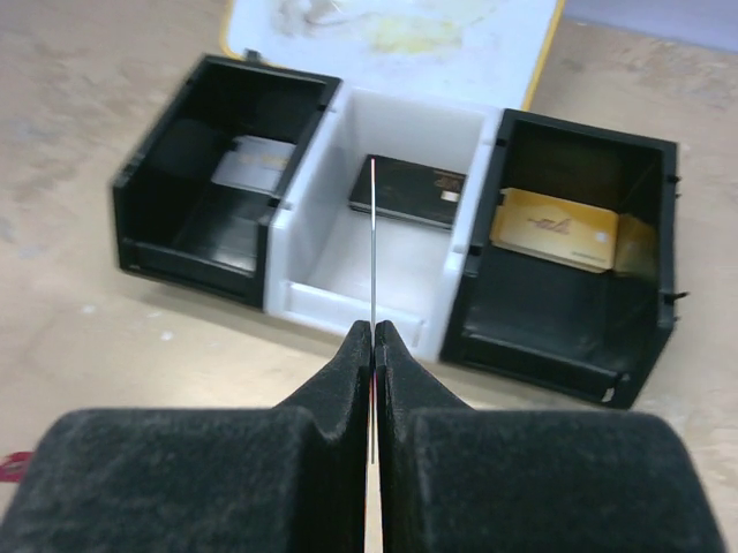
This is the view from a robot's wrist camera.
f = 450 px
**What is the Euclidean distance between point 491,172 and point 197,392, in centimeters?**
25.3 centimeters

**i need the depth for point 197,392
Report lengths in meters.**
0.318 meters

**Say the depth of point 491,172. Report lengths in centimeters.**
29.8 centimeters

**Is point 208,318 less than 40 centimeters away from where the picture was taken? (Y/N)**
Y

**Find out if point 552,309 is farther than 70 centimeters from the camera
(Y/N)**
N

